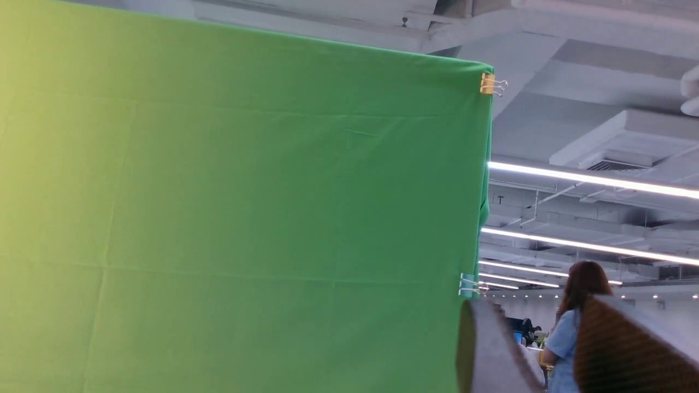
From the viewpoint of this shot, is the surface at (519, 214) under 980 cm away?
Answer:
yes
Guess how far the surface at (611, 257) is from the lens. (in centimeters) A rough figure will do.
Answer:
411 cm
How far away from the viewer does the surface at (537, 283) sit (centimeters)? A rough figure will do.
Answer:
408 cm
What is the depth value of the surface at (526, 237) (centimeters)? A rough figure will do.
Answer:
411 cm
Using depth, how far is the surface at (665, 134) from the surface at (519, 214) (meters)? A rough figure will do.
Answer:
1.40 m
